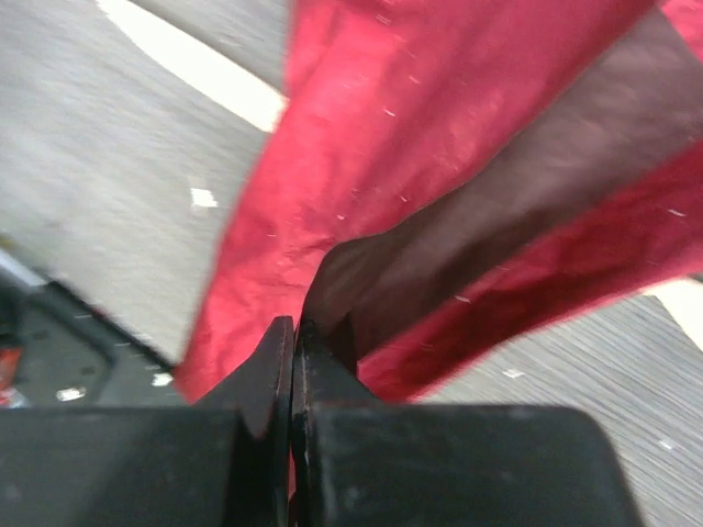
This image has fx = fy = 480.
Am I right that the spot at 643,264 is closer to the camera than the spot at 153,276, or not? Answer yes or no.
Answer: Yes.
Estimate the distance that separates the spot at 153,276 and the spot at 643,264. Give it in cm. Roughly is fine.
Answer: 25cm.
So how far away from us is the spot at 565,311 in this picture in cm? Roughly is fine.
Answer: 23cm.
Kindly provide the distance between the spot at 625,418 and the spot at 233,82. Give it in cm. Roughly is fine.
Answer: 26cm.
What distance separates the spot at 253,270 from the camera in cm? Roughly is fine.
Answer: 25cm.
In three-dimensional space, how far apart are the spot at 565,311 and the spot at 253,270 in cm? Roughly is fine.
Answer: 16cm.
